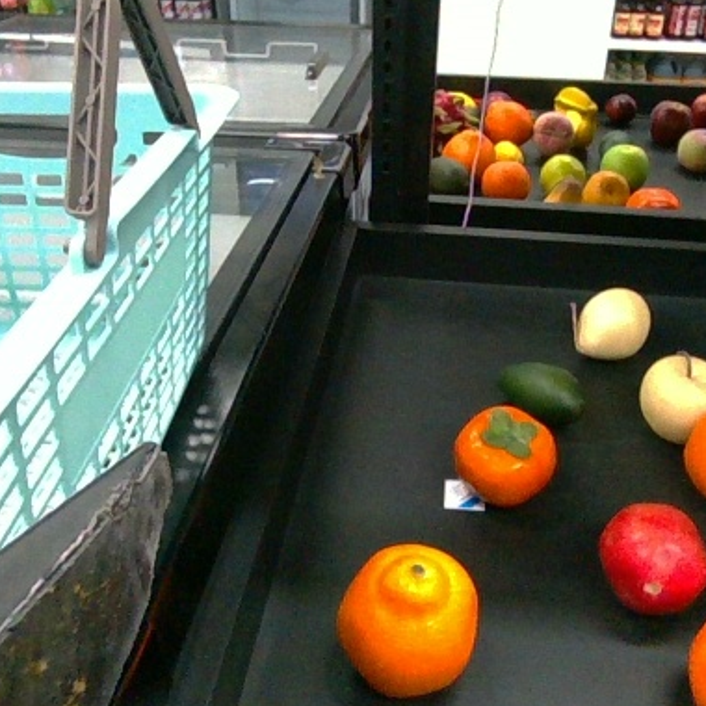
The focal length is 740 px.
**If the camera had to face away from the red pomegranate, which way would it rotate, right or left?
A: left B: right**
A

**When the red pomegranate is dragged toward the photo's centre, which side of it trails, left or right?
A: left B: right**
B

